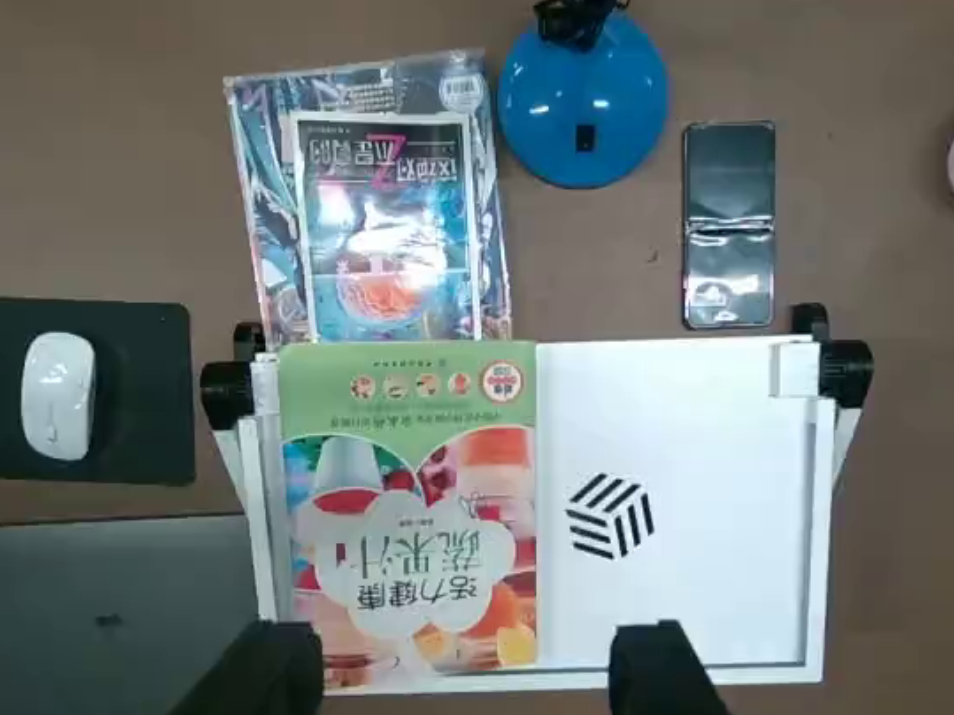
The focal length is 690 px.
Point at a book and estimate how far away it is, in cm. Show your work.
Position in the image: (406, 434)
Edges: (407, 342), (411, 678)
Apparent size = sqrt((411 - 407)**2 + (678 - 342)**2) = 336 px
Actual size ~ 24.2 cm
Depth = focal length * actual size / apparent size = 690 * 24.2 / 336 = 49.7 cm
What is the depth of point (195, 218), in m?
0.580
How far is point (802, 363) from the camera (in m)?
0.470
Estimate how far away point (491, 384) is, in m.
0.465
